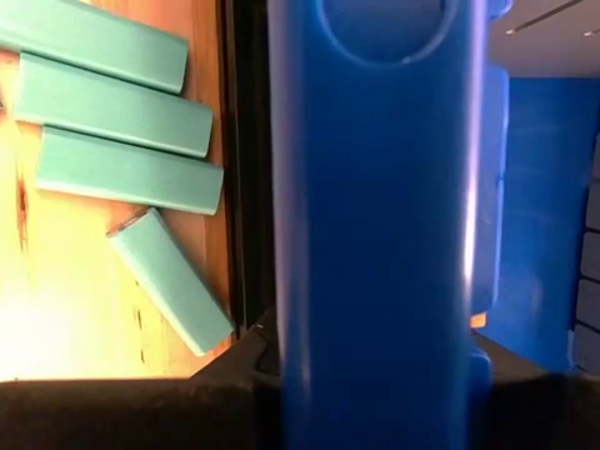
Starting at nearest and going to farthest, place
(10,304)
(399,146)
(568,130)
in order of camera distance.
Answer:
(399,146) → (10,304) → (568,130)

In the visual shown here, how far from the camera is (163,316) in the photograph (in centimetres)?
19.8

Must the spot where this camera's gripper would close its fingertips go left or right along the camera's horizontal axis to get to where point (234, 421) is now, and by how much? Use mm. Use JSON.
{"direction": "left", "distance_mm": 19}

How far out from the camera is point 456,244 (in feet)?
0.15

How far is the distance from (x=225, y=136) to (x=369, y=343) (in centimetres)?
17.0

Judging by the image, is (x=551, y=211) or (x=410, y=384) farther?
(x=551, y=211)

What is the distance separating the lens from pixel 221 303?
8.30 inches

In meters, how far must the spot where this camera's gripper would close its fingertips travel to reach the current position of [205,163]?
0.12

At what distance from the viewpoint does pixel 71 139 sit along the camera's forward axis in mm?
169

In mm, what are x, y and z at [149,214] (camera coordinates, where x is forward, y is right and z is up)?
(185, -68, 5)

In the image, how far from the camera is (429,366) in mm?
47

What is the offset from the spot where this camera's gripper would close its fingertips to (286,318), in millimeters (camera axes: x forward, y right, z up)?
(-59, -15, 8)

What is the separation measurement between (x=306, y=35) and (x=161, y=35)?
16.3cm

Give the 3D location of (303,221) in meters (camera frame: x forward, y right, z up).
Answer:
(0.047, 0.000, 0.000)

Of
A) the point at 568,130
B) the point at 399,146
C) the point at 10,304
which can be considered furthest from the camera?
the point at 568,130

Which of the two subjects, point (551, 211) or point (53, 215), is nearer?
point (53, 215)

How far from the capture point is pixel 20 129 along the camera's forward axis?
0.531 ft

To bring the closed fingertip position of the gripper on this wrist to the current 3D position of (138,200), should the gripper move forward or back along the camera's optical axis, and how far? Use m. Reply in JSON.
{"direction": "forward", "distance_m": 0.076}

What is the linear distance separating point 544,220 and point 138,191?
24.5 cm

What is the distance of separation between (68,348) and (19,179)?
7.4cm

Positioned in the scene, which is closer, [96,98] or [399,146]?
[399,146]

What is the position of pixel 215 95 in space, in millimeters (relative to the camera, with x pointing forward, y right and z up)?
(198, -41, 62)

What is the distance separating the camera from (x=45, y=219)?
0.17 metres

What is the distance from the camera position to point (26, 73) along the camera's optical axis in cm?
15.9

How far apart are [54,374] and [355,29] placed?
195 millimetres

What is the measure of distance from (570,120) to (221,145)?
21.7cm

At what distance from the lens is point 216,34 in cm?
19.4
